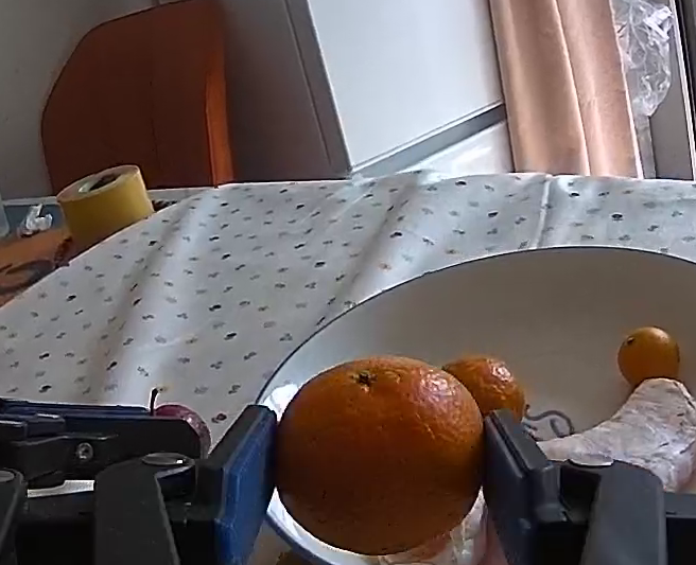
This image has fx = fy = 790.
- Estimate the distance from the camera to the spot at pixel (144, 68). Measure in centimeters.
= 130.9
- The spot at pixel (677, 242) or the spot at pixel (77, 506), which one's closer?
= spot at pixel (77, 506)
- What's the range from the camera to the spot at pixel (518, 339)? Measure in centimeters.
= 34.7
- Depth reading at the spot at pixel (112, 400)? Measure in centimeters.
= 39.6
